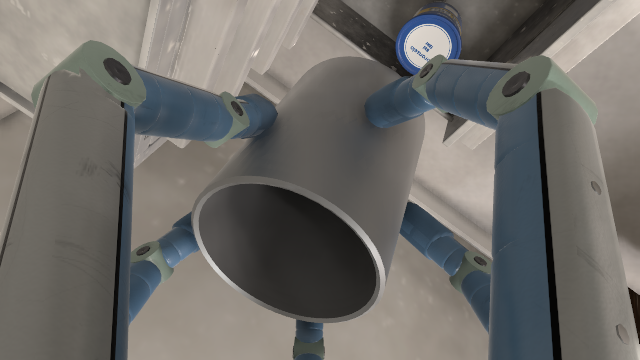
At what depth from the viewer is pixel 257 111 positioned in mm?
137

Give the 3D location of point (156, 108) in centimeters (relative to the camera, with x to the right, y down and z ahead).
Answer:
(-3.4, -1.5, 8.4)

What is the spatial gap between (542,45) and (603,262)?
2.184ft

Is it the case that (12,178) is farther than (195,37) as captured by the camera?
Yes

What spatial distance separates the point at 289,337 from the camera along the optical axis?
96.2cm

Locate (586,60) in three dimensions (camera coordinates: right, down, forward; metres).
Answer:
(0.708, -0.318, 1.067)

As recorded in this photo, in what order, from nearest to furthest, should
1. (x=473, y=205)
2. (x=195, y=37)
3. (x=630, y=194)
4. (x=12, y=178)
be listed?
1. (x=195, y=37)
2. (x=12, y=178)
3. (x=630, y=194)
4. (x=473, y=205)

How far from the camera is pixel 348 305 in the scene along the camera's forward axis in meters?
0.156

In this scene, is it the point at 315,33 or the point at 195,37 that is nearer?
the point at 195,37

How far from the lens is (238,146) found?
3.998 ft

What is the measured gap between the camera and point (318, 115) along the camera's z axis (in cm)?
14.9

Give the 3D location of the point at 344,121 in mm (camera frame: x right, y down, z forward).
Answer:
(9, -22, 148)

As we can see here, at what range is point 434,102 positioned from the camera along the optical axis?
0.375ft

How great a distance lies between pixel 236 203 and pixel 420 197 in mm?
1363

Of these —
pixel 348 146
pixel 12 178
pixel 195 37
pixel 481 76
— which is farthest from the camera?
pixel 12 178

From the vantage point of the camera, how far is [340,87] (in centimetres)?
16.7

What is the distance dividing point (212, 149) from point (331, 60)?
1.024m

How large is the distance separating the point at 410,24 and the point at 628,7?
1.016ft

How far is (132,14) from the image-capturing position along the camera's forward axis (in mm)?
305

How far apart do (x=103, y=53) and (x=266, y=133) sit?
0.076 meters

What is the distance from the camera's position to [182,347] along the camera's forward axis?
0.842 m

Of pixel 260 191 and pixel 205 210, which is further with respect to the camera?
pixel 260 191

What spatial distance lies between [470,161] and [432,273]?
405 millimetres
